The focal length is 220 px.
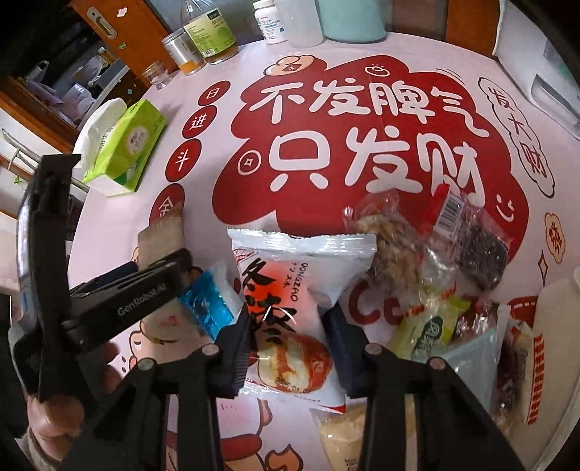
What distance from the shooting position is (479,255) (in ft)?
0.381

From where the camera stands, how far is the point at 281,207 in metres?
0.180

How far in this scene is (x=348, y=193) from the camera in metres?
0.169

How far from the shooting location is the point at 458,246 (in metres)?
0.129

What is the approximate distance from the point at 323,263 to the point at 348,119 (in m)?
0.162

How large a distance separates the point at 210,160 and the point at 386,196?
0.594ft

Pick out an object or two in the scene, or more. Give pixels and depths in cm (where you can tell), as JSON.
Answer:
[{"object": "white box", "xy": [544, 73]}, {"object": "blue foil packet", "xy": [206, 300], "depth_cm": 15.1}]

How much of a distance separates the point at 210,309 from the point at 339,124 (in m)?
0.201

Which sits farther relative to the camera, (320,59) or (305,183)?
(320,59)

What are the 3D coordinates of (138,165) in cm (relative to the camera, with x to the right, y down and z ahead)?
(-21.0, -11.6, 23.7)

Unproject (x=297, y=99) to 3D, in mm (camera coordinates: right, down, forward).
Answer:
(8, -174, 214)

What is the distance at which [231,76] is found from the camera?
26.9 centimetres

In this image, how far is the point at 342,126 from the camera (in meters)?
0.188

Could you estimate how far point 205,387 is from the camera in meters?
0.057

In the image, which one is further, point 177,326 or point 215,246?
point 215,246

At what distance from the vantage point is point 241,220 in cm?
18.6

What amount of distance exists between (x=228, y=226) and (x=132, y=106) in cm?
26.3

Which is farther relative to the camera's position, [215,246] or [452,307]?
[215,246]
